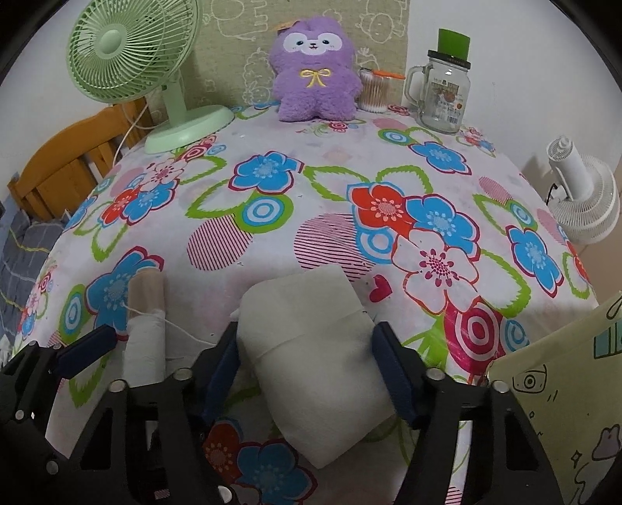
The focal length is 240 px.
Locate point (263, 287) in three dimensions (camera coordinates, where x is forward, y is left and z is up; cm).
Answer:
(11.9, 2.3, -1.1)

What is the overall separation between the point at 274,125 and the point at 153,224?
229 mm

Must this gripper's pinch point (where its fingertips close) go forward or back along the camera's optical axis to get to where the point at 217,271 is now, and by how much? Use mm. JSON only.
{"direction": "forward", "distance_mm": 26}

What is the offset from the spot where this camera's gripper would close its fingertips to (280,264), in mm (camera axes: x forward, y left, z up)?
(27, 20, 38)

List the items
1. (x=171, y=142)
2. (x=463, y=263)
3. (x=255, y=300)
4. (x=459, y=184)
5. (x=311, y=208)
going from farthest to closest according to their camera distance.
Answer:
(x=171, y=142) > (x=459, y=184) > (x=311, y=208) > (x=463, y=263) > (x=255, y=300)

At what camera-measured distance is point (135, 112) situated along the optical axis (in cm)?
33.5

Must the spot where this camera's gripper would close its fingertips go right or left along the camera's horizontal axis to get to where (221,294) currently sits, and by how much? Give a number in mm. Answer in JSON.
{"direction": "left", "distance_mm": 56}

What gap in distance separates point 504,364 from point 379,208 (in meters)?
0.148

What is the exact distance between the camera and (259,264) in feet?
0.515

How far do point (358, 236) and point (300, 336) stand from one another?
0.306ft

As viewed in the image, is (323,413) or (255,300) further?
(255,300)

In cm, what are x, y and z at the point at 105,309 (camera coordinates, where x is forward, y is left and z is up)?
(13.7, 16.2, -3.4)

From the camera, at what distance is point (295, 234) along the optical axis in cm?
17.2

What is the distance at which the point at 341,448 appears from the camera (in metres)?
0.080

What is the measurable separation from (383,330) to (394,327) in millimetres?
34

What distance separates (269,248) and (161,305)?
0.083 m

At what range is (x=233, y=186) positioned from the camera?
0.702 feet

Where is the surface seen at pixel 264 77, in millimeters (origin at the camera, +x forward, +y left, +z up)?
(356, 88, 370)

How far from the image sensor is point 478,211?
7.36 inches

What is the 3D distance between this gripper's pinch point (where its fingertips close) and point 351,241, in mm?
72

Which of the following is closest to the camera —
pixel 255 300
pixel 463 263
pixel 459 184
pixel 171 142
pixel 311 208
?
pixel 255 300

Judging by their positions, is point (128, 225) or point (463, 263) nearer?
point (463, 263)

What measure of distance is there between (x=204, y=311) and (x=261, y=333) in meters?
0.057

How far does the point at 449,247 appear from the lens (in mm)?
160

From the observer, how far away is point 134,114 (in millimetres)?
339

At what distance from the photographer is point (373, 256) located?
0.518ft

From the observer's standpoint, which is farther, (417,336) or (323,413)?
(417,336)
